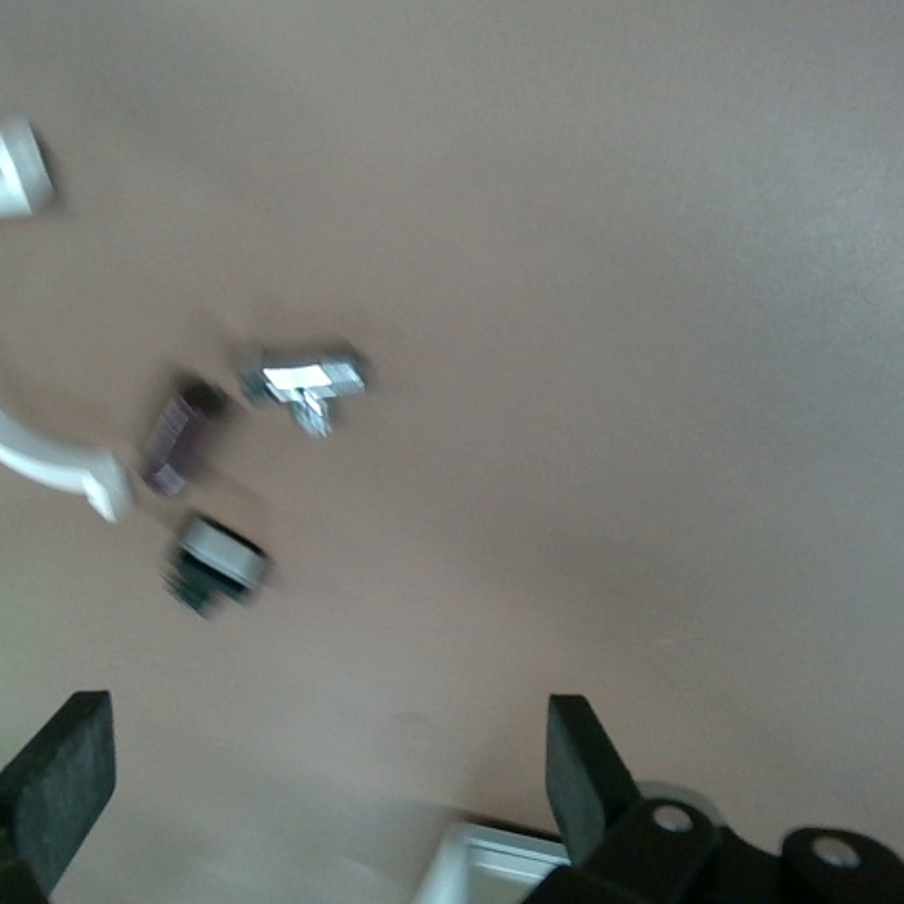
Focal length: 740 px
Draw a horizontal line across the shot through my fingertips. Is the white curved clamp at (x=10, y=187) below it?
no
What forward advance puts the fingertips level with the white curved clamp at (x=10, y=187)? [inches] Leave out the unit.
6.9
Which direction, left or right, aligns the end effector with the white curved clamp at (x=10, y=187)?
left
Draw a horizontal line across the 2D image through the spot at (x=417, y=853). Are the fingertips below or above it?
above
